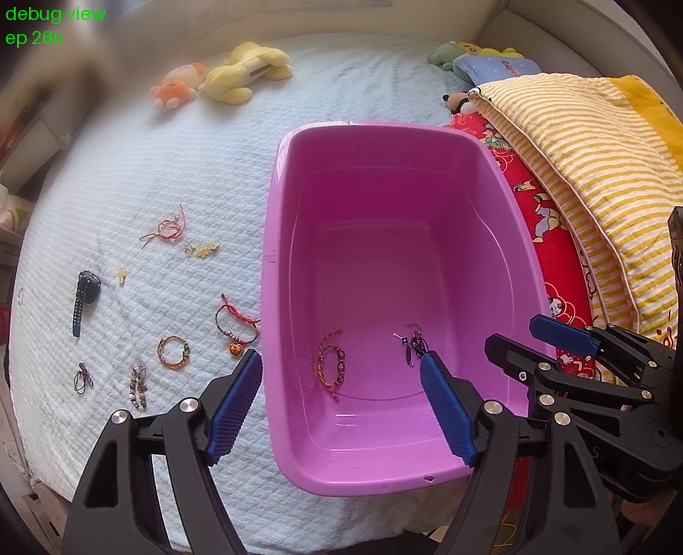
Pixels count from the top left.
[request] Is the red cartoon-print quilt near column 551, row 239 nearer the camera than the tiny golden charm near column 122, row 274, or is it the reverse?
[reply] The red cartoon-print quilt.
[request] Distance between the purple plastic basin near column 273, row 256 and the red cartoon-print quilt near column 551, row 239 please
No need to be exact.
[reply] 11 inches.
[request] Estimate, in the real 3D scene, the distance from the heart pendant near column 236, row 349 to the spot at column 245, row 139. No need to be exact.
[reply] 17 inches.
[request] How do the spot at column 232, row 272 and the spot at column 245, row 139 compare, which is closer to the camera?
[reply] The spot at column 232, row 272.
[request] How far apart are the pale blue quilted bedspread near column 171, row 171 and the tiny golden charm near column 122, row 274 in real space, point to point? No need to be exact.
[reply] 10 inches.
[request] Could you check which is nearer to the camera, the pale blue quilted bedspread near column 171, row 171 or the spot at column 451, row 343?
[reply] The spot at column 451, row 343.
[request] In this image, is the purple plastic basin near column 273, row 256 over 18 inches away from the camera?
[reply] No.
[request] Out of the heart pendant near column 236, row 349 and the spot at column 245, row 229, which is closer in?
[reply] The heart pendant near column 236, row 349.
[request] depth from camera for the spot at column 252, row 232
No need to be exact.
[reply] 16 inches.
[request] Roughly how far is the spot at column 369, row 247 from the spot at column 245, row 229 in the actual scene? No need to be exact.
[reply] 8 inches.
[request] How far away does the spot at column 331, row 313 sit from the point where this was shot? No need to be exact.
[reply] 15 inches.
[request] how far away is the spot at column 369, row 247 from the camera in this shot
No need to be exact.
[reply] 16 inches.
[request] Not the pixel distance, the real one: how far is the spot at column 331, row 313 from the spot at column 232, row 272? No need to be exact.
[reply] 7 inches.
